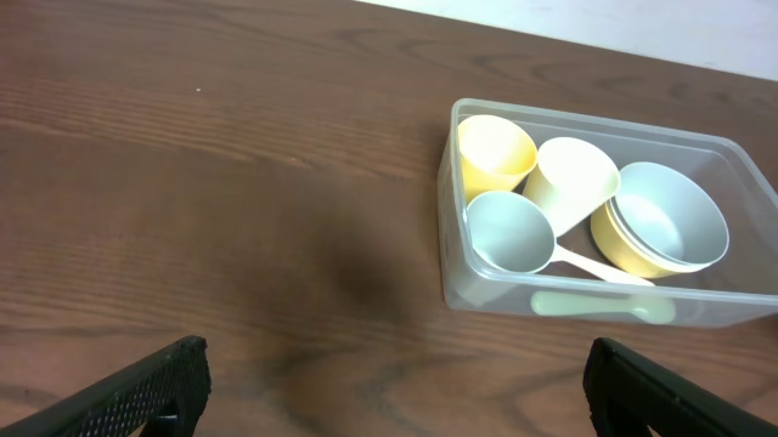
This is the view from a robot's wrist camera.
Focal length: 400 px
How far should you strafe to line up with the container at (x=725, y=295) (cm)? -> Right by 25.5 centimetres.
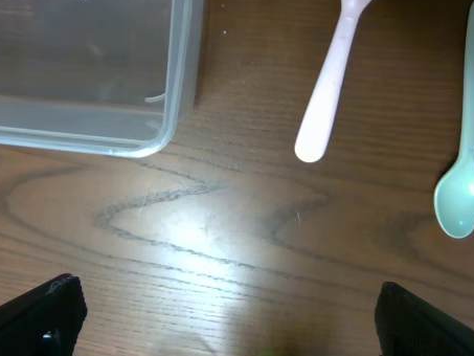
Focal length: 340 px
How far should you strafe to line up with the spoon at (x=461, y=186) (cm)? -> Right by 16.4 centimetres.
